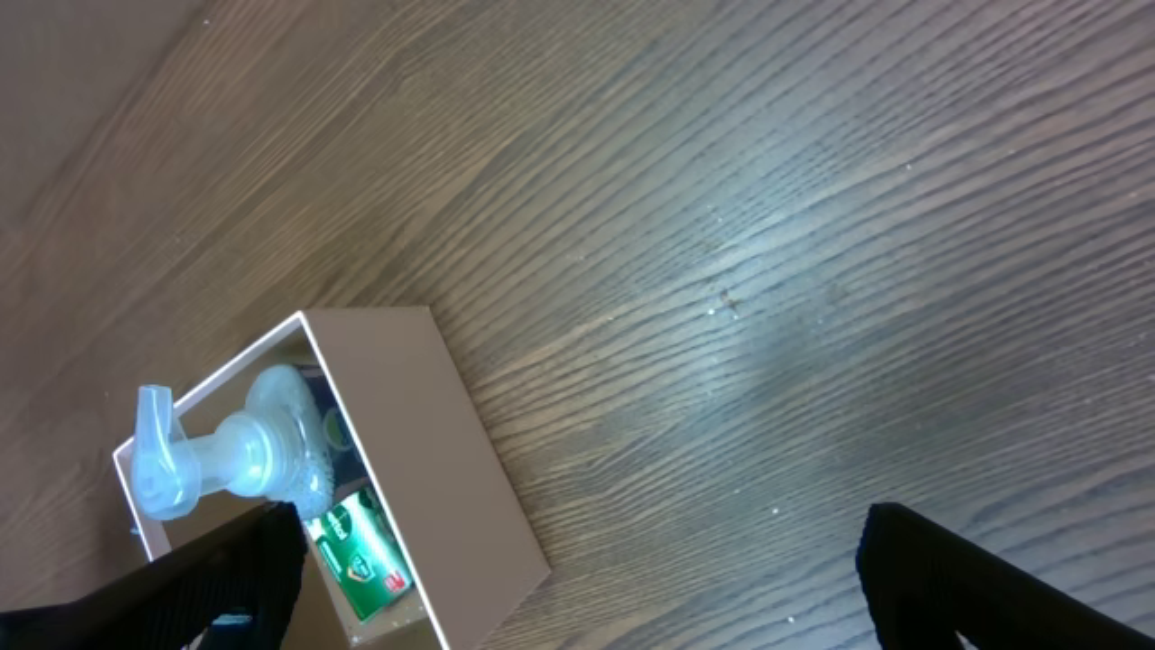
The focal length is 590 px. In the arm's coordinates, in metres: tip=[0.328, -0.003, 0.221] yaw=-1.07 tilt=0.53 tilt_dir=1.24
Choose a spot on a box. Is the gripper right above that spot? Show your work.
Box: at (455, 515)
Spot straight below the gripper: (737, 371)
Gap right in the image ≈ -0.136 m
Gap up in the image ≈ -0.077 m
Image right, in the arm's axes = (cos(yaw), sin(yaw)) = (cos(-1.07), sin(-1.07)) = (0.480, -0.877)
Image up, in the arm's axes = (-sin(yaw), cos(yaw)) = (0.877, 0.480)
Move = gap right · image right + gap up · image up = -0.136 · (0.480, -0.877) + (-0.077) · (0.877, 0.480) = (-0.133, 0.082) m
Target = tip + move = (0.328, -0.003) + (-0.133, 0.082) = (0.195, 0.079) m
Distance to move = √((-0.133)² + 0.082²) = 0.156 m
Lined up (within 0.02 m)? 0.156 ≥ 0.02, so no
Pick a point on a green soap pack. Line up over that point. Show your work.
Green soap pack: at (351, 533)
Spot straight below the gripper: (737, 371)
Gap right in the image ≈ -0.244 m
Gap up in the image ≈ -0.119 m
Image right, in the arm's axes = (cos(yaw), sin(yaw)) = (cos(-1.07), sin(-1.07)) = (0.480, -0.877)
Image up, in the arm's axes = (-sin(yaw), cos(yaw)) = (0.877, 0.480)
Move = gap right · image right + gap up · image up = -0.244 · (0.480, -0.877) + (-0.119) · (0.877, 0.480) = (-0.221, 0.157) m
Target = tip + move = (0.328, -0.003) + (-0.221, 0.157) = (0.107, 0.154) m
Distance to move = √((-0.221)² + 0.157²) = 0.271 m
Lined up before moving (within 0.02 m)? 0.271 ≥ 0.02, so no
